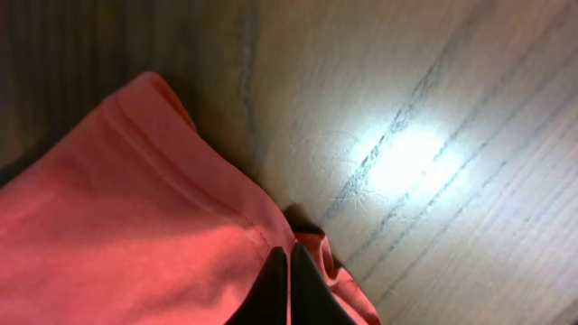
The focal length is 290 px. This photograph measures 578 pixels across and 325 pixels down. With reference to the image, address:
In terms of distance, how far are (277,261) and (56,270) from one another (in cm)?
9.4

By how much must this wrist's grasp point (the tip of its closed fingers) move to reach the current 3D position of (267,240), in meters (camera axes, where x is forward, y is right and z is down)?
(0.017, -0.007, -0.005)

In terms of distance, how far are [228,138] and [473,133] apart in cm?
9.0

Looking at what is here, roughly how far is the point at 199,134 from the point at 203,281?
61 mm

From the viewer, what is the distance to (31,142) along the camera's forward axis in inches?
3.88

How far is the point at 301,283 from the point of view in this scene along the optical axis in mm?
68

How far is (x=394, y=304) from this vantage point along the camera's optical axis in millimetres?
147

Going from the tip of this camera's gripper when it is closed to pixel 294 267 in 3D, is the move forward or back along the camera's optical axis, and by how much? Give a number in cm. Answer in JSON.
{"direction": "back", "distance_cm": 1.9}

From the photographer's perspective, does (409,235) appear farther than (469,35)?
Yes

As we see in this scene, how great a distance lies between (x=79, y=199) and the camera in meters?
0.101

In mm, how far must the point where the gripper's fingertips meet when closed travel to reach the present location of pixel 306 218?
29

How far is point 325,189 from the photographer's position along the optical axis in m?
0.115

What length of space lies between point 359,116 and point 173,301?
107 mm

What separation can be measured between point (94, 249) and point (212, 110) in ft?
0.229

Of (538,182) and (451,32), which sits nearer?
(451,32)

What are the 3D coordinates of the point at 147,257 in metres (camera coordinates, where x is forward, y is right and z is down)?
(0.113, -0.054, 0.037)

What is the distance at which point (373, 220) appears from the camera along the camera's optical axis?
123 mm

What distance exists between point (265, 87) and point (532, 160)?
0.356 feet

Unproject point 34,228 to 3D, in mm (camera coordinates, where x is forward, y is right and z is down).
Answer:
(104, -90, 24)

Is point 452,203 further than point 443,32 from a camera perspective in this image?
Yes

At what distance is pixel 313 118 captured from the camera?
0.102m

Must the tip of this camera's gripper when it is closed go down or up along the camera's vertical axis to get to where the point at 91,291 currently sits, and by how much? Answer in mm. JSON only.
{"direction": "down", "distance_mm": 18}

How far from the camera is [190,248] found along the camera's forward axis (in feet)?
0.369

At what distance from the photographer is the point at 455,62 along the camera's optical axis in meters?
0.097

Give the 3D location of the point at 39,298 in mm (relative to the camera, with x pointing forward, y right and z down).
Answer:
(118, -100, 56)
